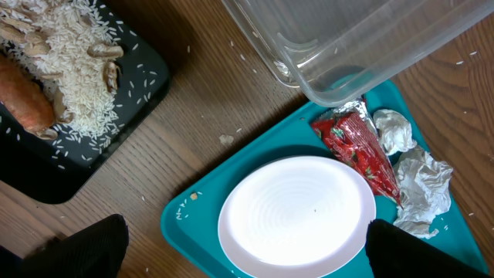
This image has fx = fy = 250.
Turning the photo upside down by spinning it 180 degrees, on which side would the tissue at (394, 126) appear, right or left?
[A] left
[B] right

A

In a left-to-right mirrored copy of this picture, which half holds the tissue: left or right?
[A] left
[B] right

A

